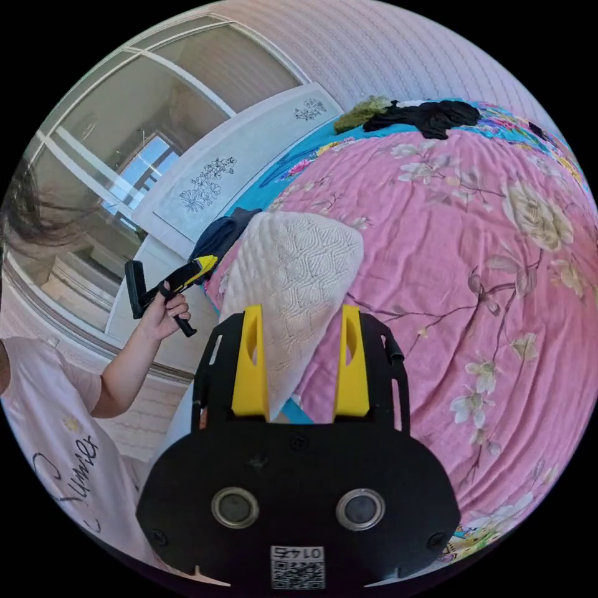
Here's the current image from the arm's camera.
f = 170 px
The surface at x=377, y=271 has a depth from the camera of 25 cm.
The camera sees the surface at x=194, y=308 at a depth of 141 cm.
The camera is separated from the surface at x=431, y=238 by 22 cm.
